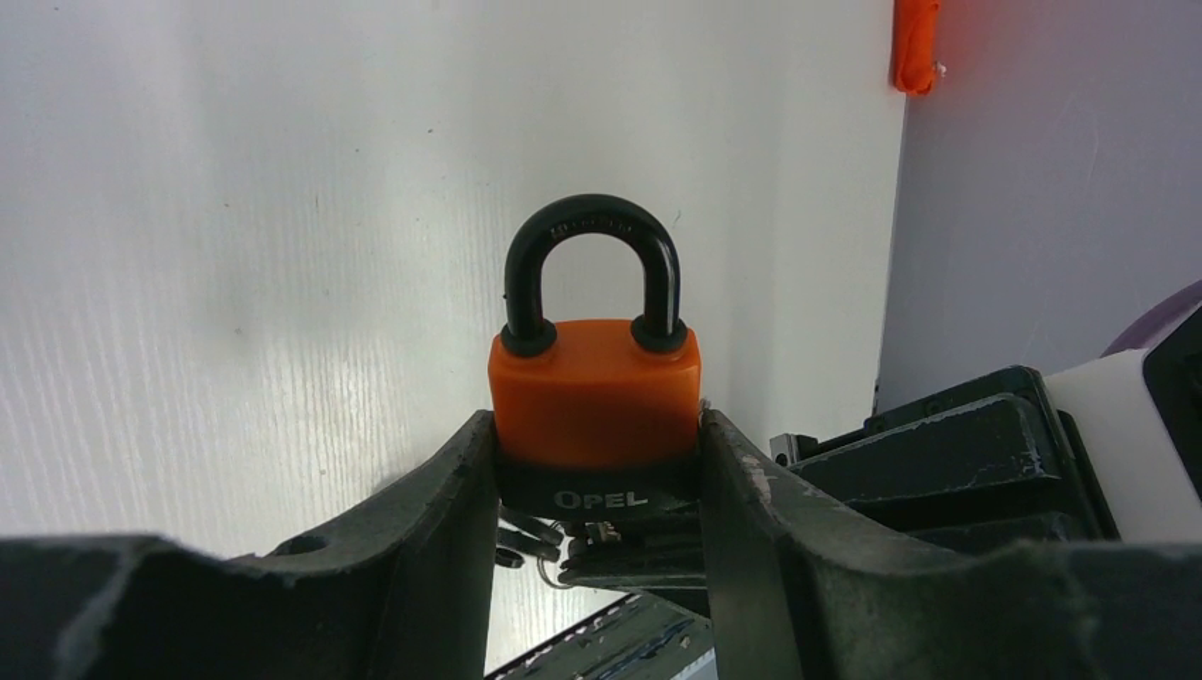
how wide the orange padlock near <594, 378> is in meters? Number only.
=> 0.04
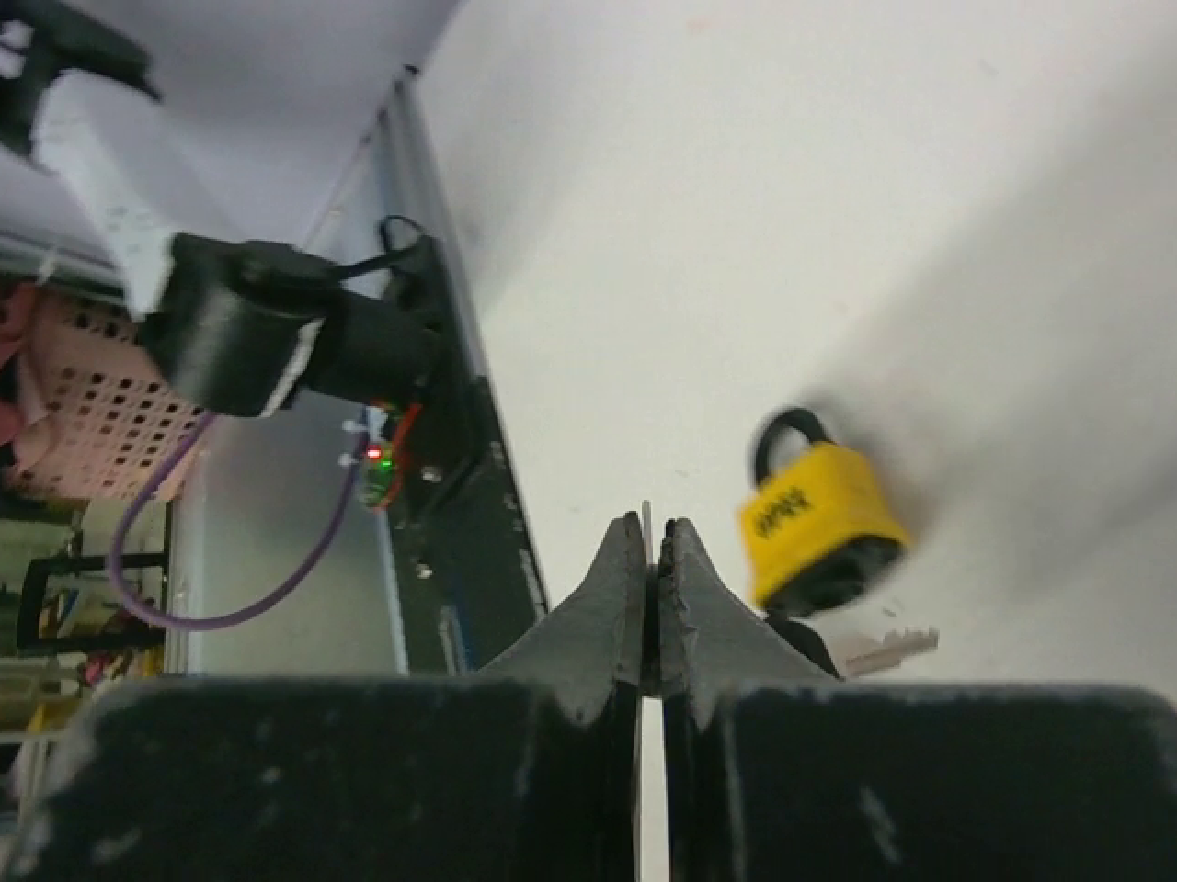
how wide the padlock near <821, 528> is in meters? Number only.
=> 0.04
